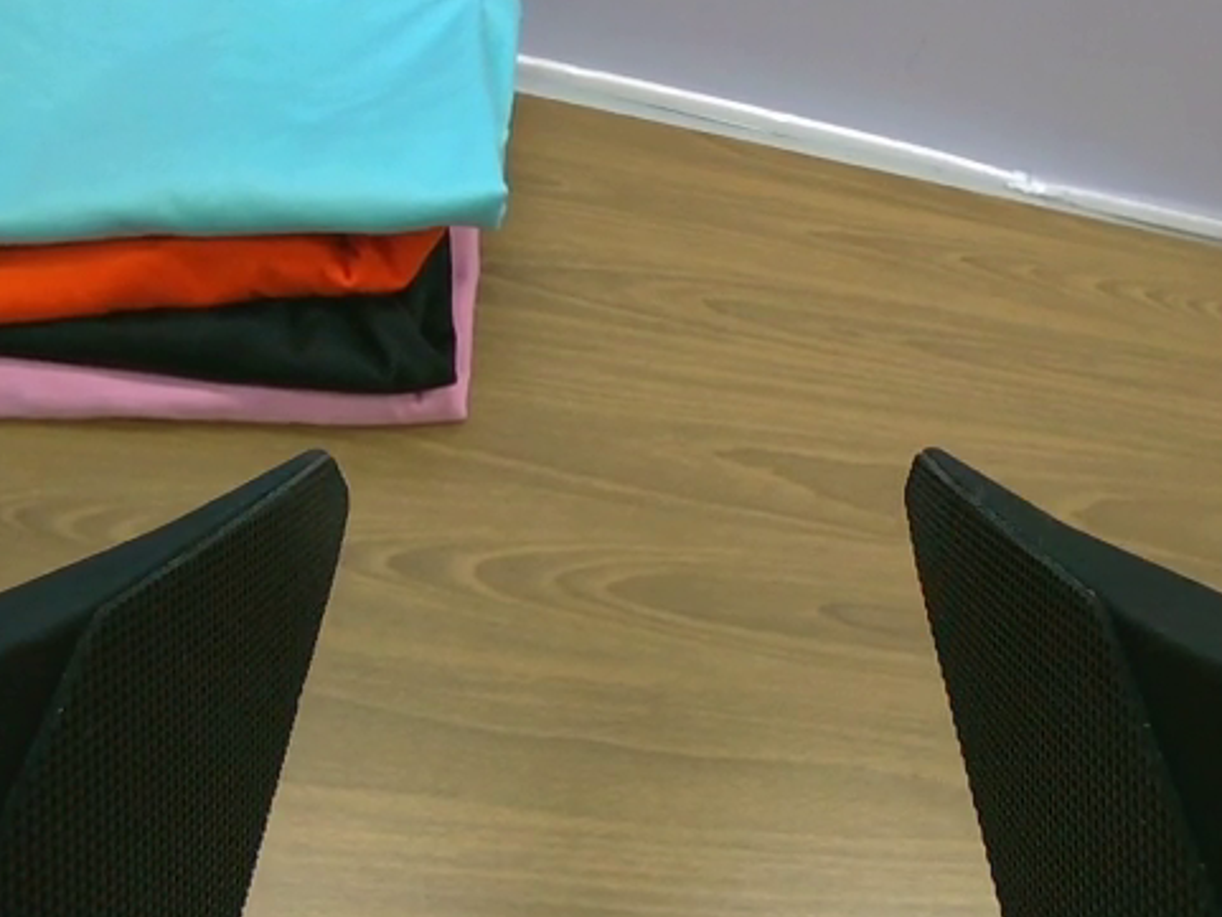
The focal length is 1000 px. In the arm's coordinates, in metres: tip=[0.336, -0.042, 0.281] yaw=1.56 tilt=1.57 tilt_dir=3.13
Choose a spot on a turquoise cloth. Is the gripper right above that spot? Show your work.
Turquoise cloth: pixel (87, 85)
Going straight down, the gripper lands at: (469, 871)
Offset right in the image ≈ -0.196 m
Offset up in the image ≈ 0.259 m
Image right, in the arm's axes = (cos(yaw), sin(yaw)) = (cos(1.56), sin(1.56)) = (0.011, 1.000)
Image up, in the arm's axes = (-sin(yaw), cos(yaw)) = (-1.000, 0.011)
Move = offset right · image right + offset up · image up = -0.196 · (0.011, 1.000) + 0.259 · (-1.000, 0.011) = (-0.261, -0.193) m
Goal = tip + move = (0.336, -0.042) + (-0.261, -0.193) = (0.075, -0.235) m
Length of the move = √((-0.261)² + (-0.193)²) = 0.325 m
Lined up (within 0.02 m)? 0.325 ≥ 0.02, so no
